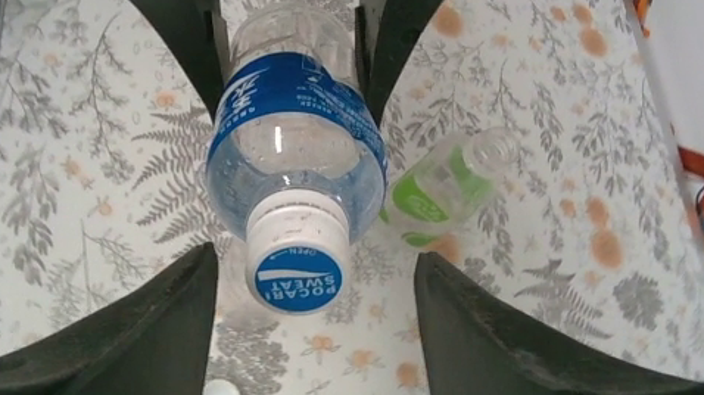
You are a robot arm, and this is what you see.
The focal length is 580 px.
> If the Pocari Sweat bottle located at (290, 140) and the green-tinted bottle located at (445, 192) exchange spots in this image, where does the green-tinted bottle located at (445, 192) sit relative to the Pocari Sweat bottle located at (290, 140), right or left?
left
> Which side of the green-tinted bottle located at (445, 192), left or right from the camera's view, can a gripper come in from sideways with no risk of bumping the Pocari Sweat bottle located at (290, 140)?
right
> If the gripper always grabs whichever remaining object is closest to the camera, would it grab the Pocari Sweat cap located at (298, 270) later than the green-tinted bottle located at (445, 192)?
no
